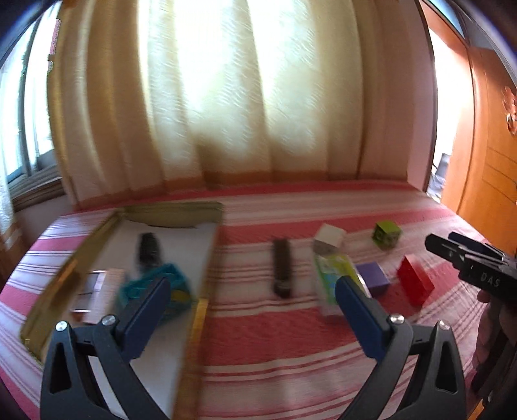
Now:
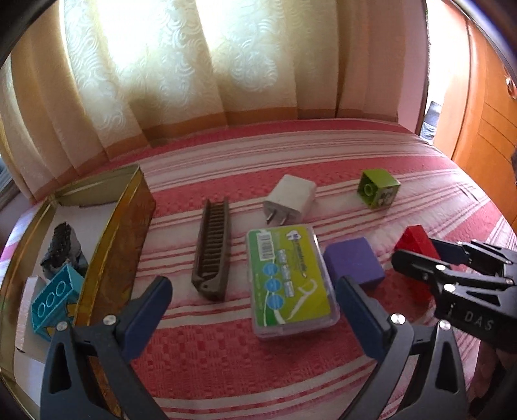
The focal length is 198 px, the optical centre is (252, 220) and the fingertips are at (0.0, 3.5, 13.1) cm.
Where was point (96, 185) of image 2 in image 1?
[176, 211]
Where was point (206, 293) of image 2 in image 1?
[282, 291]
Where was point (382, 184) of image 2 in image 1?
[389, 230]
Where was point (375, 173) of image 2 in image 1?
[384, 223]
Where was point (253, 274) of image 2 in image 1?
[320, 279]
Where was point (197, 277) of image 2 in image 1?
[278, 280]
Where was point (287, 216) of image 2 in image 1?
[328, 251]
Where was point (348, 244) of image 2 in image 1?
[366, 266]
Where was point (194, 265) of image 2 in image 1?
[270, 275]
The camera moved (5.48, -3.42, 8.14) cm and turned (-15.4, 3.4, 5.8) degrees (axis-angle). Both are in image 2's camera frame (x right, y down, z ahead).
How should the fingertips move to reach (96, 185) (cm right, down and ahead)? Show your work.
In image 1: (176, 211)
Lens distortion: too large to triangulate
Depth by eye ≈ 19.5 cm
Right of the camera ≈ -20.5 cm
Down from the camera ≈ -4.6 cm
Offset = (right, down, depth) − fingertips = (-20.5, -4.6, 19.5) − (0.0, 3.5, 13.1) = (-20.5, -8.1, 6.4) cm
Is that point where the fingertips would close? no
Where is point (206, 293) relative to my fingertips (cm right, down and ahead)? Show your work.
In image 1: (282, 291)
Lens distortion: too large to triangulate
Depth by eye ≈ 12.7 cm
Right of the camera ≈ -3.2 cm
Down from the camera ≈ 5.0 cm
Offset = (right, down, depth) − fingertips = (-3.2, 5.0, 12.7) − (0.0, 3.5, 13.1) = (-3.2, 1.5, -0.4) cm
Is that point where the fingertips would close? maybe
